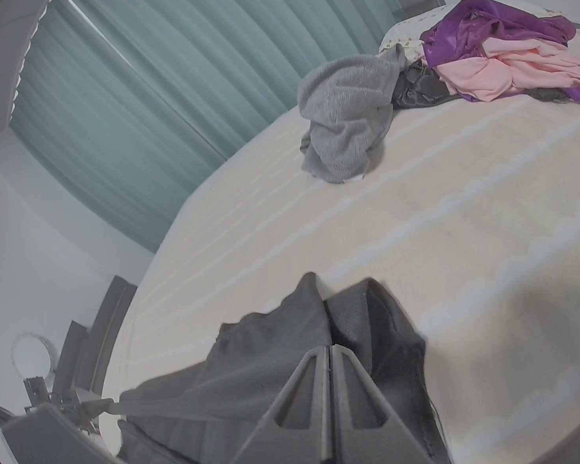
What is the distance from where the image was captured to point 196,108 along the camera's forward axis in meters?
1.294

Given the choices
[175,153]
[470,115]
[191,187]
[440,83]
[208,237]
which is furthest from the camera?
[191,187]

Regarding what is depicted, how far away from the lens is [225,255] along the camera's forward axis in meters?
0.367

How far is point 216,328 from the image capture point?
25.2 cm

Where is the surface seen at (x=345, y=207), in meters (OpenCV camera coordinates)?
(0.062, -0.029, 0.224)

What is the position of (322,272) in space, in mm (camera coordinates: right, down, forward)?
(31, 38, 189)

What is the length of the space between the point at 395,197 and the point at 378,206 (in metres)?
0.020

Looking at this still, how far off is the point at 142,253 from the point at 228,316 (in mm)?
2760

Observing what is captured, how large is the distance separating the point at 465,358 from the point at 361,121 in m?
0.261

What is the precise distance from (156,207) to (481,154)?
92.99 inches

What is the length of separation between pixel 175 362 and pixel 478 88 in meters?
0.610

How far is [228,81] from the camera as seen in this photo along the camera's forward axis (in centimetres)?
117.7

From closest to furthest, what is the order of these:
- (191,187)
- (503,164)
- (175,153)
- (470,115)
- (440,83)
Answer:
(503,164) → (470,115) → (440,83) → (175,153) → (191,187)

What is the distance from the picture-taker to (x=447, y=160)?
163 mm

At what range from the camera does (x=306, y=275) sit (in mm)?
193

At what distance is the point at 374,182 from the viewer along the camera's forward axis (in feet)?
0.712

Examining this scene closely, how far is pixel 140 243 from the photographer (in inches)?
89.89

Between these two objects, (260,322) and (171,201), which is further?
(171,201)

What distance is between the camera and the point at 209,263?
1.314 ft

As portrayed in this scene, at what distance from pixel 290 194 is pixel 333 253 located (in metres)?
0.168

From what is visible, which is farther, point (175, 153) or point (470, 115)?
point (175, 153)

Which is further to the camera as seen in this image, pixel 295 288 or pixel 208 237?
pixel 208 237

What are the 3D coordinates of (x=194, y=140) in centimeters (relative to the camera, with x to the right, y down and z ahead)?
(-74.0, -69.1, 145.6)
